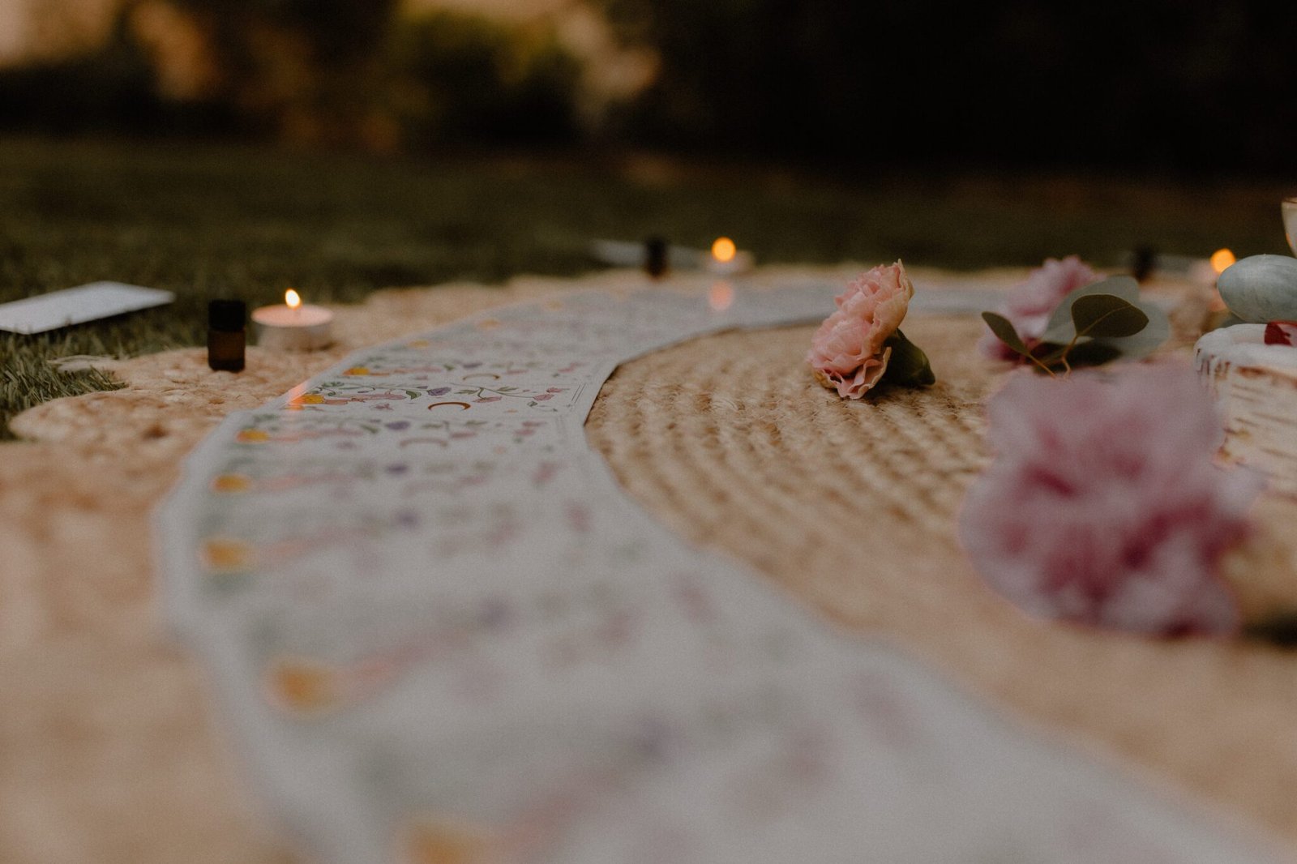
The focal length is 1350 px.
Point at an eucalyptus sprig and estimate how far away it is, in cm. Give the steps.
Location: (1089, 328)
Endpoints: (1002, 341), (1165, 314)
Size in the image = √((1165 - 1002)² + (341 - 314)²) = 165 px
True size ≈ 7.6 cm
Distance = focal length × true size / size in the image = 1350 × 7.6 / 165 = 62.2 cm
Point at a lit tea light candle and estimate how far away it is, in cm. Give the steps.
Location: (293, 324)
Endpoints: (253, 321), (331, 327)
Size in the image = √((331 - 253)² + (327 - 321)²) = 78 px
True size ≈ 3.9 cm
Distance = focal length × true size / size in the image = 1350 × 3.9 / 78 = 67.5 cm
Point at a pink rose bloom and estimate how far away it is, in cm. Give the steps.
Location: (1108, 501)
Endpoints: (989, 418), (1238, 610)
Size in the image = √((1238 - 989)² + (610 - 418)²) = 314 px
True size ≈ 9.6 cm
Distance = focal length × true size / size in the image = 1350 × 9.6 / 314 = 41.3 cm
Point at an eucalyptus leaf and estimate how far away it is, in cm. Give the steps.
Location: (1121, 344)
Endpoints: (1054, 310), (1170, 326)
Size in the image = √((1170 - 1054)² + (326 - 310)²) = 117 px
True size ≈ 5.4 cm
Distance = focal length × true size / size in the image = 1350 × 5.4 / 117 = 62.3 cm
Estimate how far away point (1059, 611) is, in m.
0.413
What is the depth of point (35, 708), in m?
0.369
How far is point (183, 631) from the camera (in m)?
0.392
